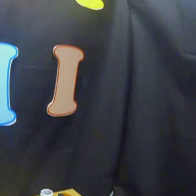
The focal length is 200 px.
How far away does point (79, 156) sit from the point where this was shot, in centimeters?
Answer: 86 centimeters
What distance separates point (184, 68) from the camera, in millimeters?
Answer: 799 millimeters
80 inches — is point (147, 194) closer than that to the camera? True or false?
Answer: true
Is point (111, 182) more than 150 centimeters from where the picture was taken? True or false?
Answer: false
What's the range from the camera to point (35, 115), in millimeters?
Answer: 686 millimeters
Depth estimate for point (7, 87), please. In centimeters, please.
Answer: 61 centimeters
